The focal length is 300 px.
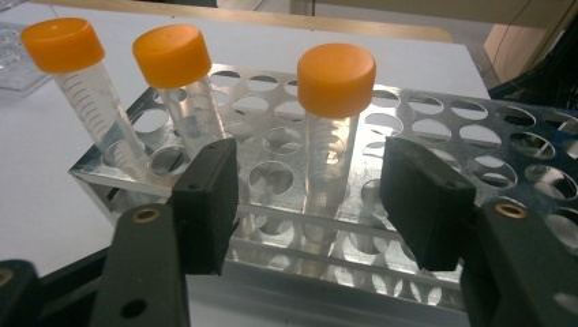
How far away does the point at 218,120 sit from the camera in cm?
9.7

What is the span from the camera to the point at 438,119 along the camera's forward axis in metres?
0.15

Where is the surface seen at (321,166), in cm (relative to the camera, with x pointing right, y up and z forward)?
(1.1, -0.1, 10.0)

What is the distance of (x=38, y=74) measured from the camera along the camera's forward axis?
0.30 m

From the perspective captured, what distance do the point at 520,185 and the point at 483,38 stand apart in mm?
2365

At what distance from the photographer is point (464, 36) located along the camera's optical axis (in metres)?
1.98

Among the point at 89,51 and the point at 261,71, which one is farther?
the point at 261,71

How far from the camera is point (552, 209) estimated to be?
0.11 metres

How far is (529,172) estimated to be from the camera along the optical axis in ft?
0.42

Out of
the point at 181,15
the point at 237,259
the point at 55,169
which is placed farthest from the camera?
the point at 181,15

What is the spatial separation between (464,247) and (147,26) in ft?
1.48

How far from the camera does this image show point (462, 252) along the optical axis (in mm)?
75

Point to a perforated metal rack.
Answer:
(476, 128)

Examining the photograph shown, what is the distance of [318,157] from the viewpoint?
0.10m

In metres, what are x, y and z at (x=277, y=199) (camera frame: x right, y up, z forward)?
(-0.004, -0.015, 0.119)

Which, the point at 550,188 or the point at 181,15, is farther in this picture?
the point at 181,15

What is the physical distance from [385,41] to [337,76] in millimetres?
351

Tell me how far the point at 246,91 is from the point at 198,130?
0.07 metres
